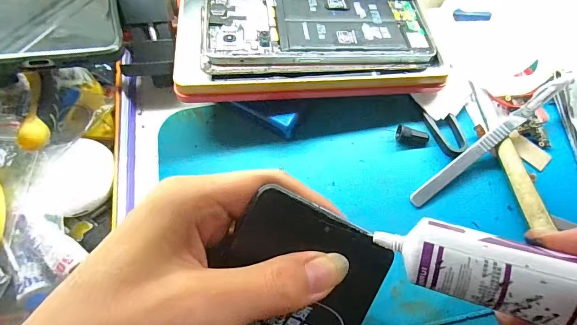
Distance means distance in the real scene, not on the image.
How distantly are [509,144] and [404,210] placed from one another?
0.082 meters

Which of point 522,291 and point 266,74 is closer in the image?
point 522,291

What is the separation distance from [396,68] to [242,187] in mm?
142

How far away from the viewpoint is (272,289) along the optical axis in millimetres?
141

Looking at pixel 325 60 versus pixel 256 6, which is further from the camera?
pixel 256 6

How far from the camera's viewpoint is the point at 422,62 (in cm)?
23.6

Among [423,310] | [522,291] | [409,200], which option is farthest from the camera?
[409,200]

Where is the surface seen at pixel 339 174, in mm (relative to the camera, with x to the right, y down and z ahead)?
(35, 8, 233)

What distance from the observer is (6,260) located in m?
0.193

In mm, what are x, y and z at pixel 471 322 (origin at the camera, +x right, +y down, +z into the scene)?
(105, 91, 194)

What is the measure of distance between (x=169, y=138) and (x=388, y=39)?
0.167 metres

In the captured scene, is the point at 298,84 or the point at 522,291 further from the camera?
the point at 298,84

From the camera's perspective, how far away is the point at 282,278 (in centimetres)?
14.5

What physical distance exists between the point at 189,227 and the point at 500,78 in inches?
9.19

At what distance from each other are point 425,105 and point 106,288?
208 millimetres

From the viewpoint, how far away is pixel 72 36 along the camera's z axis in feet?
0.753

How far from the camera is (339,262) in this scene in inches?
6.27

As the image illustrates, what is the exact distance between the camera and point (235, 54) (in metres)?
0.223

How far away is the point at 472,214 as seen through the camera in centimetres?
21.6

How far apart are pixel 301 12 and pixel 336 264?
0.178m

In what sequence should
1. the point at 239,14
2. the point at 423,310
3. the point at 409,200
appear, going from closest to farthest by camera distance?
1. the point at 423,310
2. the point at 409,200
3. the point at 239,14

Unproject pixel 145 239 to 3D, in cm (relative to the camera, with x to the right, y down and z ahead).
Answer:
(-5.4, 2.9, 14.1)

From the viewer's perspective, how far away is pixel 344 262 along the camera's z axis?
160 mm
